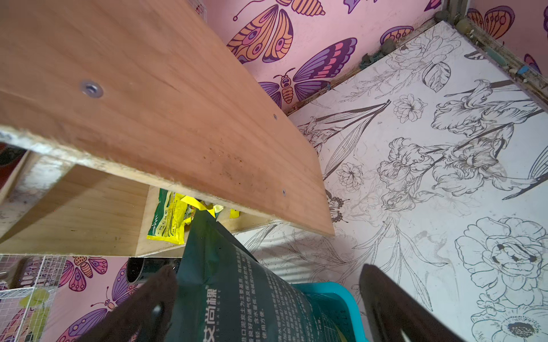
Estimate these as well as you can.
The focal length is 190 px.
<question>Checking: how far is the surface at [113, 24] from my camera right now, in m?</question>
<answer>0.127</answer>
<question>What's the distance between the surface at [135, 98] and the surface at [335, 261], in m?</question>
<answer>0.409</answer>
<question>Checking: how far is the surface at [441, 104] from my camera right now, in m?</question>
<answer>0.372</answer>
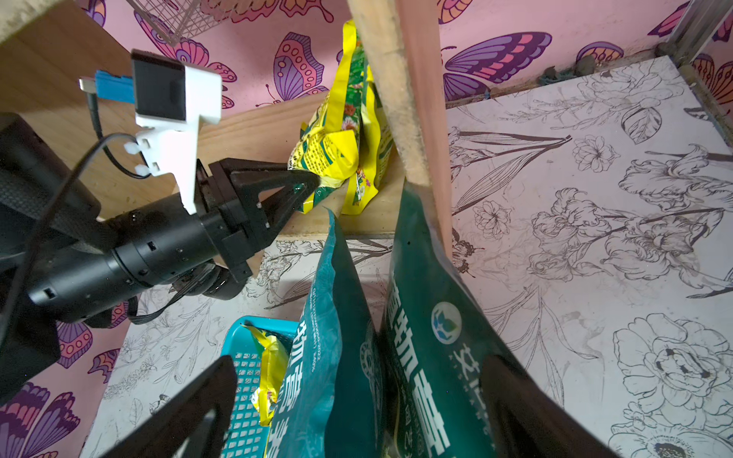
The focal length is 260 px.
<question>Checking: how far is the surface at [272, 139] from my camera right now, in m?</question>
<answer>0.345</answer>
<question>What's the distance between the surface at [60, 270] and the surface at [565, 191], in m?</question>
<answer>0.559</answer>
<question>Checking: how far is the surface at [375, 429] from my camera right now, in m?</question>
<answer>0.151</answer>
